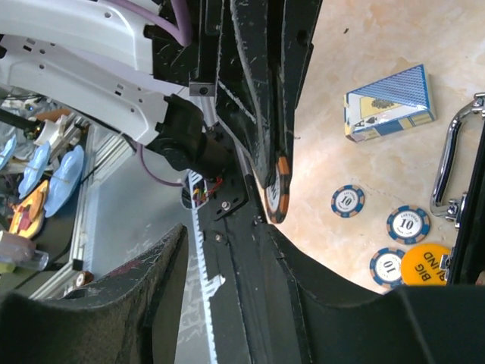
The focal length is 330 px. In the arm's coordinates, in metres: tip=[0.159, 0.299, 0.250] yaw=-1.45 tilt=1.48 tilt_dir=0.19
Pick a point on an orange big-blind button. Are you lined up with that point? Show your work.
Orange big-blind button: pixel (426, 263)
Going straight down, the gripper lands at: (397, 315)
Offset right in the image ≈ 0.040 m
Offset up in the image ≈ 0.037 m
Image right, in the arm's axes = (cos(yaw), sin(yaw)) = (cos(-1.45), sin(-1.45)) = (0.121, -0.993)
Image up, in the arm's axes = (-sin(yaw), cos(yaw)) = (0.993, 0.121)
Move = offset right * image right + offset up * image up = 0.040 * (0.121, -0.993) + 0.037 * (0.993, 0.121) = (0.042, -0.035) m
Target = tip + move = (0.159, 0.299) + (0.042, -0.035) = (0.201, 0.264) m
Length of the move = sqrt(0.042^2 + (-0.035)^2) = 0.055 m
Lined up (within 0.02 m)? 0.055 >= 0.02, so no
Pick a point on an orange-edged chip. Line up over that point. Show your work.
Orange-edged chip: pixel (279, 194)
Going straight down, the gripper lands at: (397, 315)
Offset right in the image ≈ 0.018 m (measured parallel to the ground, though from here the point appears left of the landing spot)
Offset up in the image ≈ 0.021 m
Image right, in the arm's axes = (cos(yaw), sin(yaw)) = (cos(-1.45), sin(-1.45)) = (0.121, -0.993)
Image up, in the arm's axes = (-sin(yaw), cos(yaw)) = (0.993, 0.121)
Move = offset right * image right + offset up * image up = 0.018 * (0.121, -0.993) + 0.021 * (0.993, 0.121) = (0.023, -0.015) m
Target = tip + move = (0.159, 0.299) + (0.023, -0.015) = (0.182, 0.284) m
Length of the move = sqrt(0.023^2 + (-0.015)^2) = 0.027 m
Lined up already (within 0.02 m)? 0.027 >= 0.02, so no
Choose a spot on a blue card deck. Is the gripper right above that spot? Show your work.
Blue card deck: pixel (388, 103)
Going straight down, the gripper lands at: (397, 315)
Offset right in the image ≈ 0.058 m (measured parallel to the ground, though from here the point appears left of the landing spot)
Offset up in the image ≈ 0.214 m
Image right, in the arm's axes = (cos(yaw), sin(yaw)) = (cos(-1.45), sin(-1.45)) = (0.121, -0.993)
Image up, in the arm's axes = (-sin(yaw), cos(yaw)) = (0.993, 0.121)
Move = offset right * image right + offset up * image up = 0.058 * (0.121, -0.993) + 0.214 * (0.993, 0.121) = (0.220, -0.032) m
Target = tip + move = (0.159, 0.299) + (0.220, -0.032) = (0.379, 0.267) m
Length of the move = sqrt(0.220^2 + (-0.032)^2) = 0.222 m
Lined up (within 0.02 m)? 0.222 >= 0.02, so no
